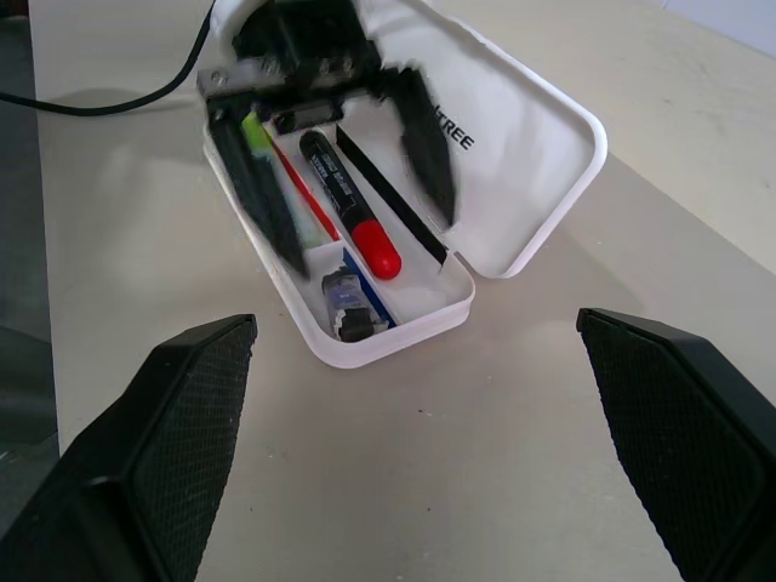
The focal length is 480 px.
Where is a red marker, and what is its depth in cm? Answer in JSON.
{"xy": [353, 207], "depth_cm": 27.3}
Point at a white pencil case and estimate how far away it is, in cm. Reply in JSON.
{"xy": [520, 146], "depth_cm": 23.5}
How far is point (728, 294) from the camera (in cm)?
28.8
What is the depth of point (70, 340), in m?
0.218
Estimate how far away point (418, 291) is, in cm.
25.4
